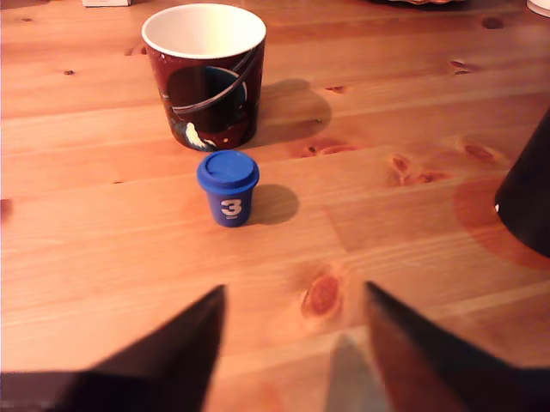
distance from camera to point (182, 283) (metres)? Return JSON. -> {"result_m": 0.221}
I'd like to know how much farther point (425, 172) is than the blue capsule at (227, 187) from where the camera is. [metres] Return JSON. -> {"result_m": 0.077}
Need to know how much deeper point (373, 148) is than point (133, 251). [metres] Return JSON. -> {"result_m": 0.079}
Straight-line distance, point (182, 283) to the desk at (412, 233) (metres)? Return JSON. -> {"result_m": 0.148}
